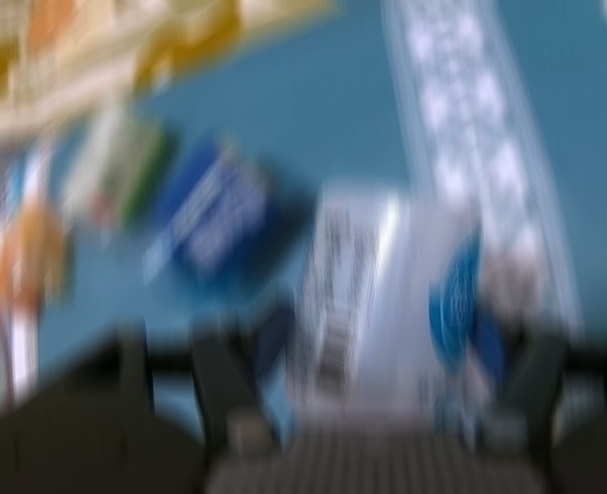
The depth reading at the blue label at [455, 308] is 0.114 m.
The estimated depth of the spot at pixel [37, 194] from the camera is 0.431 m.
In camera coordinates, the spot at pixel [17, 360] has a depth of 0.399 m.
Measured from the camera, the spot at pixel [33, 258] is 0.332 m away.
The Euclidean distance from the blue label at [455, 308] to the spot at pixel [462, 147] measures 0.139 m.
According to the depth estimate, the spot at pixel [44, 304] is 0.385 m from the camera.
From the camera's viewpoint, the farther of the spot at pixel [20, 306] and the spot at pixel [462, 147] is the spot at pixel [20, 306].
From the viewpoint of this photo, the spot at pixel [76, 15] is 0.901 m away.
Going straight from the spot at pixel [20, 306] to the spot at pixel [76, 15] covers 0.885 m.
